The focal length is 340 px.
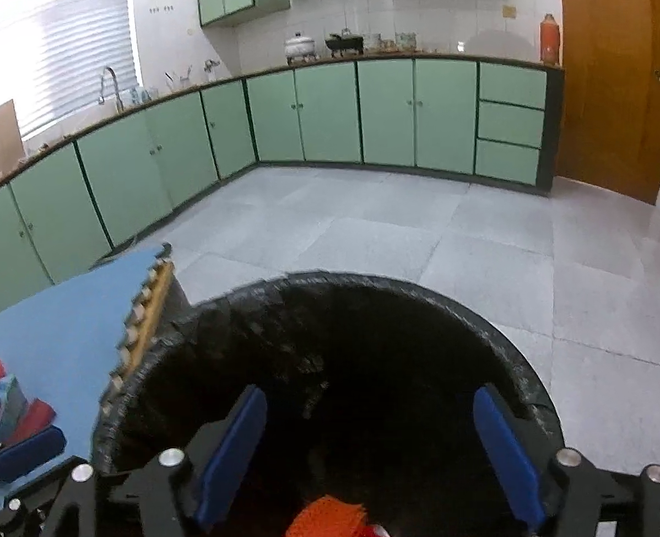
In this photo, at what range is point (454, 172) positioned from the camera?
1849 mm

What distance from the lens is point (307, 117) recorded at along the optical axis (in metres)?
2.162

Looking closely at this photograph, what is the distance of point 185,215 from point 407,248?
1448 mm

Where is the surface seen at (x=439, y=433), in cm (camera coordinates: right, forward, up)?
(9.8, 27.1, -15.0)

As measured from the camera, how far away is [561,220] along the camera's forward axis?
1.393m

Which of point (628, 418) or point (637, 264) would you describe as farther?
point (637, 264)

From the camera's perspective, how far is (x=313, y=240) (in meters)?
1.483

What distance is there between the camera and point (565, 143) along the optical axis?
68.94 inches

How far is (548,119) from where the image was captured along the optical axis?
4.507 ft

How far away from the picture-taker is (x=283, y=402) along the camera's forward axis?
0.325 meters

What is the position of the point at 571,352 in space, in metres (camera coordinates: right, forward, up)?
(0.694, 0.773, -0.230)

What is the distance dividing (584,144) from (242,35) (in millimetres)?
2942

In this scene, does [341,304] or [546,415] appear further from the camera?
[341,304]

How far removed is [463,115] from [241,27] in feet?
7.420

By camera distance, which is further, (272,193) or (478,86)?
(272,193)

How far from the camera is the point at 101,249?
1.626 meters

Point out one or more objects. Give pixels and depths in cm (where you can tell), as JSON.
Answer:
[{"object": "orange foam net", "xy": [323, 531]}, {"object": "black-lined bin", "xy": [530, 385], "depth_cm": 17.9}]

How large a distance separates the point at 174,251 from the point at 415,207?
1242 millimetres
